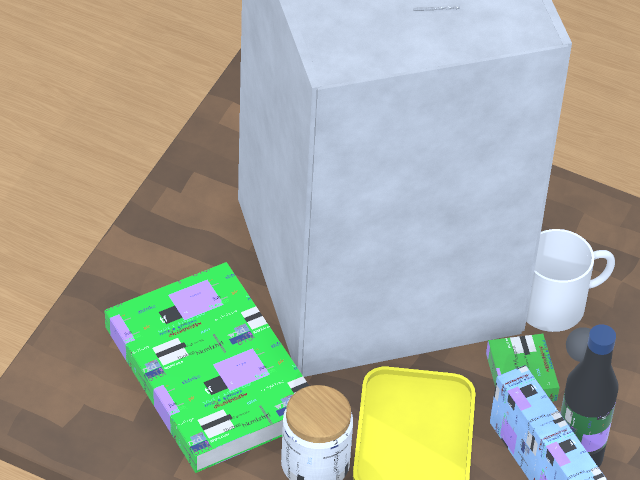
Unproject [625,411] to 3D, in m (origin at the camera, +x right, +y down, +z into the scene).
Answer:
(0.370, 0.208, 2.966)

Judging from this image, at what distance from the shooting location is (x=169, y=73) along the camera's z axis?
4.518 metres

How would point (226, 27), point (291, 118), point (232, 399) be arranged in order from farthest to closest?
point (226, 27), point (232, 399), point (291, 118)

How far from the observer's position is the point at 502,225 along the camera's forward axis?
2.860 metres

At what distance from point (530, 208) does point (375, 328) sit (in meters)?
0.248

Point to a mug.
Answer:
(563, 280)

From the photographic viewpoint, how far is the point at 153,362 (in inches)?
115.90

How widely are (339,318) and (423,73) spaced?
40.7 centimetres

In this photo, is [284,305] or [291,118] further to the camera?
[284,305]

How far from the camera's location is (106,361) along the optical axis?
2985 millimetres

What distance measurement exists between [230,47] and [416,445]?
1.778 m

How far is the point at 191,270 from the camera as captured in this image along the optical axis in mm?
3083

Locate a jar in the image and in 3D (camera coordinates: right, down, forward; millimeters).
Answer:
(317, 434), at (-3, 222, 2794)

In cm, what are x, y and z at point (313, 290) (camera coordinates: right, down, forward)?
(-0.8, 5.9, 285.6)

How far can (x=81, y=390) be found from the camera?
9.696ft

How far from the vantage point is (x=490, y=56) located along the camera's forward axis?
263.7 cm

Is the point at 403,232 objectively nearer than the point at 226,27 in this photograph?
Yes

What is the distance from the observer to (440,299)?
2.937m

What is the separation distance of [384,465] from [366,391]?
0.361ft
